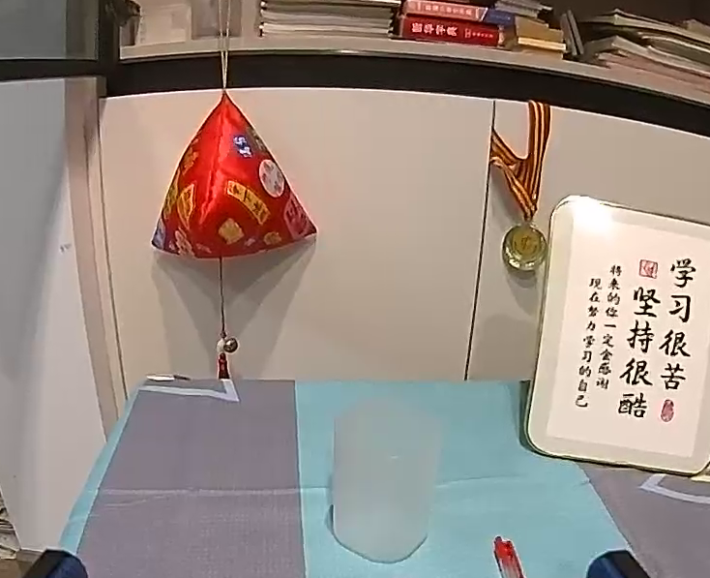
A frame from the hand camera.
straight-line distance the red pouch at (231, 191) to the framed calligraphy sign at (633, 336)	43.8 cm
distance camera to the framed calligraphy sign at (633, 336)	50.9 cm
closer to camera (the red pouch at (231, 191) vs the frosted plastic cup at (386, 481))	the frosted plastic cup
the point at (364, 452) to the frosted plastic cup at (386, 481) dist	2.5 cm
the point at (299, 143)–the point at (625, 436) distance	52.2 cm
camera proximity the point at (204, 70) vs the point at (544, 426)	the point at (544, 426)
